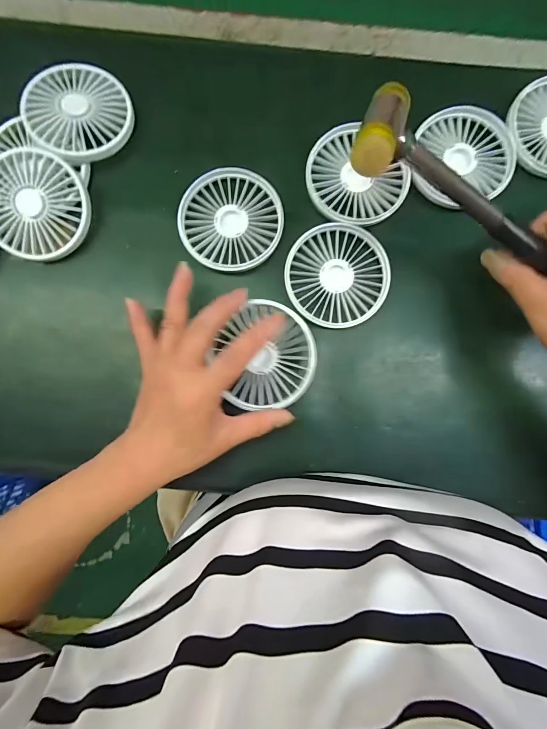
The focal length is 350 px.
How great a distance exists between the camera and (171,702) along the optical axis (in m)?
0.150

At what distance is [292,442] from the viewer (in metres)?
0.298

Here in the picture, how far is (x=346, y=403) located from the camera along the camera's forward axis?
0.999 ft

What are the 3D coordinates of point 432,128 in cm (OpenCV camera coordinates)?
(14.3, -21.1, 31.1)

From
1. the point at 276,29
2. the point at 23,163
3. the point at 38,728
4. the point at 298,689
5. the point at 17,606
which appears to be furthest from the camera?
the point at 276,29

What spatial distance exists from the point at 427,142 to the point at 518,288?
0.536ft

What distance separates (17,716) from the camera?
168mm

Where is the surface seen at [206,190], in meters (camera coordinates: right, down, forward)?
(-0.060, -0.154, 0.308)

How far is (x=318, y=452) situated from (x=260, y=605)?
0.462ft

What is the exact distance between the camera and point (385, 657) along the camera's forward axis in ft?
0.493

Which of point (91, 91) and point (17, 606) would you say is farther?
point (91, 91)

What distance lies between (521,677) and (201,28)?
1.657 ft

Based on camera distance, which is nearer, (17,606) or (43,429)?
(17,606)

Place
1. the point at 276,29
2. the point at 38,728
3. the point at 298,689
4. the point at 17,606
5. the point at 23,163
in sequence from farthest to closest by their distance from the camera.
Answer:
the point at 276,29 > the point at 23,163 > the point at 17,606 > the point at 38,728 > the point at 298,689

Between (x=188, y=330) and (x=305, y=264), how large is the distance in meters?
0.123

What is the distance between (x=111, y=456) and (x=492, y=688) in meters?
0.245

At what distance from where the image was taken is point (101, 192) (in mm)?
319

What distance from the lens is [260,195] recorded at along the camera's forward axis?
0.308m

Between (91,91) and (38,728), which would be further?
(91,91)

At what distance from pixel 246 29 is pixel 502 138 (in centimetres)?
25.1

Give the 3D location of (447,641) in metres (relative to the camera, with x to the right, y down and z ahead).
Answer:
(0.078, 0.124, 0.156)

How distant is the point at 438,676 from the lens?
0.142 meters

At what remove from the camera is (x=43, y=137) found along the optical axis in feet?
0.951
